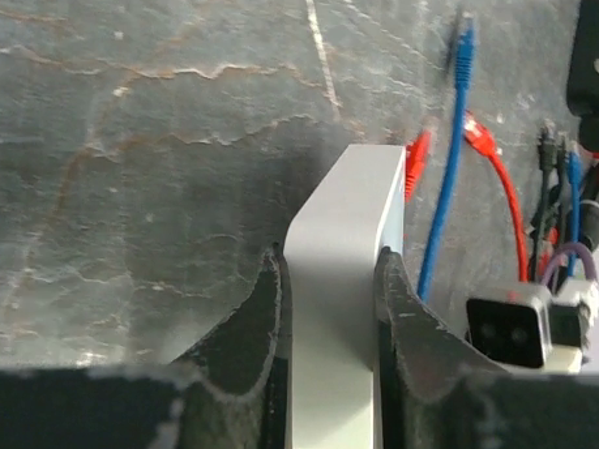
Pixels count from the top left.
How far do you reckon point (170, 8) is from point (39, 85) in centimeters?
4.4 centimetres
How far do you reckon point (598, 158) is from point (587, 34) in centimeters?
21.7 centimetres
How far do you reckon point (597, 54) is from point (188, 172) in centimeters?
48.0 centimetres
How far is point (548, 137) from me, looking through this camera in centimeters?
47.0 centimetres
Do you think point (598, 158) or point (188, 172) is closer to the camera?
Point (188, 172)
